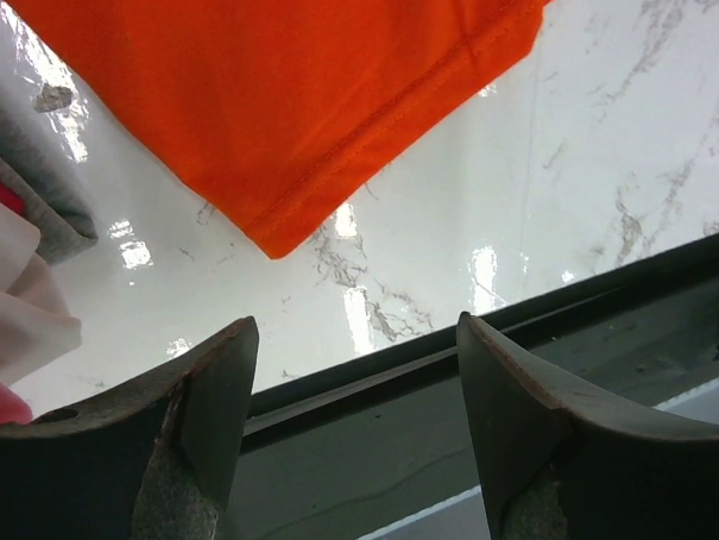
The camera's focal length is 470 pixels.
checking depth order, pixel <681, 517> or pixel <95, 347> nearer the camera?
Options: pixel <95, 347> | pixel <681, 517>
pixel <681, 517>
